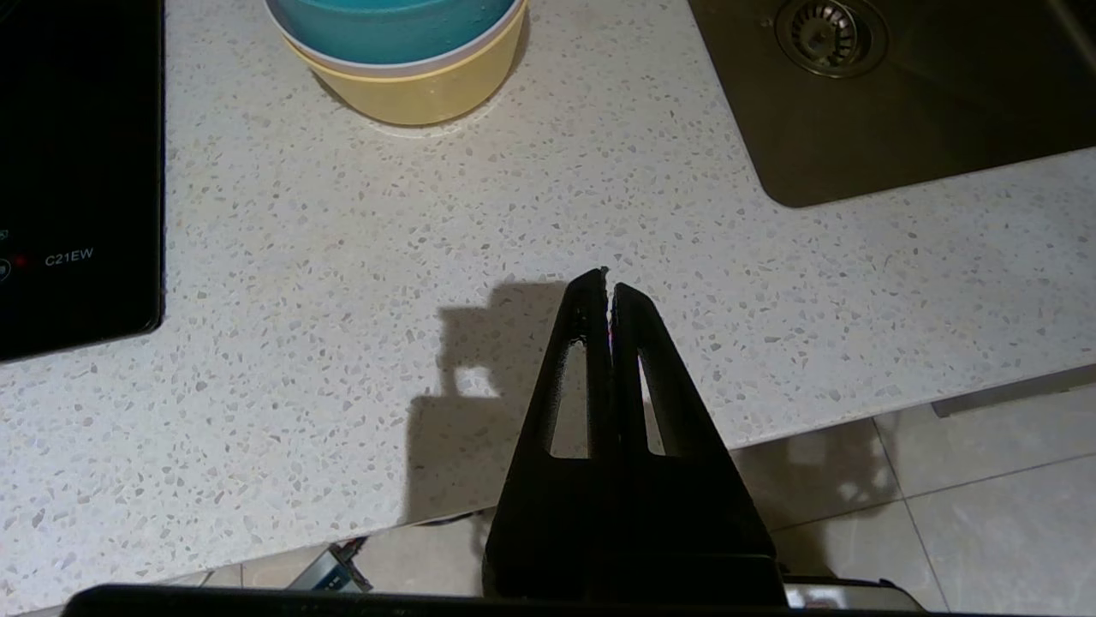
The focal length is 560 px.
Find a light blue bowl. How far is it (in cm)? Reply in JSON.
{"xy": [363, 31], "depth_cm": 22.4}
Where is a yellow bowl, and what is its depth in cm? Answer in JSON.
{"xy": [416, 99], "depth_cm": 26.0}
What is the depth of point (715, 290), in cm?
24.8
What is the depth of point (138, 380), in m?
0.242
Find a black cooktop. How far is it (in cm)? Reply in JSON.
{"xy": [81, 45], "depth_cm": 29.2}
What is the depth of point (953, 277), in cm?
24.9
